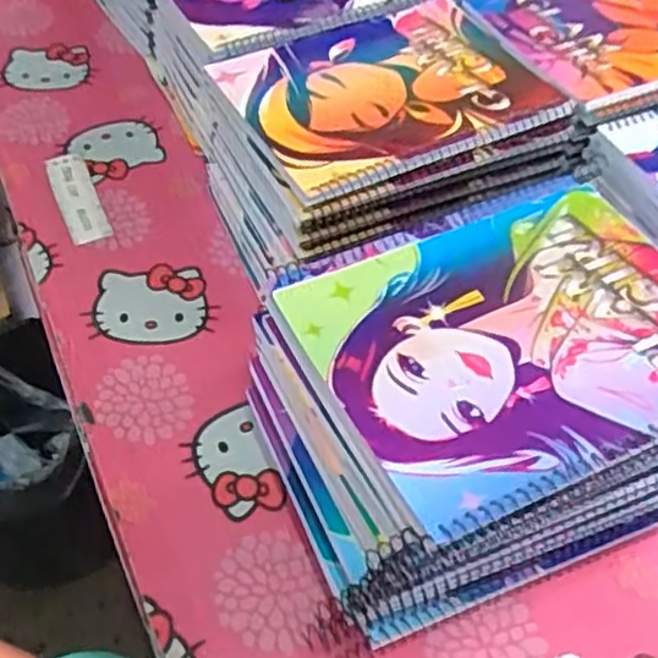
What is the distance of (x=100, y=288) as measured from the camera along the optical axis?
0.550 m

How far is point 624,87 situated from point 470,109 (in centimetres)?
11.2

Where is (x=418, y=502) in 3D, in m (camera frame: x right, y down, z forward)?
(0.036, 0.071, 0.322)

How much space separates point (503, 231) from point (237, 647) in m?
0.260

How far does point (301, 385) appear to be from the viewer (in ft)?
1.288

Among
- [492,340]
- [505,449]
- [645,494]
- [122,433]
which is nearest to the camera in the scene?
[505,449]

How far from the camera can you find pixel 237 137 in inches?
20.56

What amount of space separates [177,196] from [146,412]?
8.27 inches

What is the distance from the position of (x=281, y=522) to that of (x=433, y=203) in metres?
0.226

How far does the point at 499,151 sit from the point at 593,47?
0.421 feet

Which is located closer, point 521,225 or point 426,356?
point 426,356

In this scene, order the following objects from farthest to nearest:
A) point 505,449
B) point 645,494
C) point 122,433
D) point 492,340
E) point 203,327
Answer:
point 203,327 → point 122,433 → point 645,494 → point 492,340 → point 505,449

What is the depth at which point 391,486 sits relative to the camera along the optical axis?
1.084 ft

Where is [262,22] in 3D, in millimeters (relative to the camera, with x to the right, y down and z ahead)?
(-50, -224, 574)

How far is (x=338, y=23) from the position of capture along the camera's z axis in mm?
581

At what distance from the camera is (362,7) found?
0.585m

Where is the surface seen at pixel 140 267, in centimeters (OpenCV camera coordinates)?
(-14.0, -4.6, 56.9)

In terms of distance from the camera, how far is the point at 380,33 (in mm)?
575

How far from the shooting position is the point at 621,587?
437 millimetres

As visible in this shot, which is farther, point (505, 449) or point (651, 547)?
point (651, 547)

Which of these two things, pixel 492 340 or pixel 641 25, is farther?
pixel 641 25

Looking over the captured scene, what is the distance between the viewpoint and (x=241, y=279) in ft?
1.863

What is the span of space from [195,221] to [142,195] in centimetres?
5.3
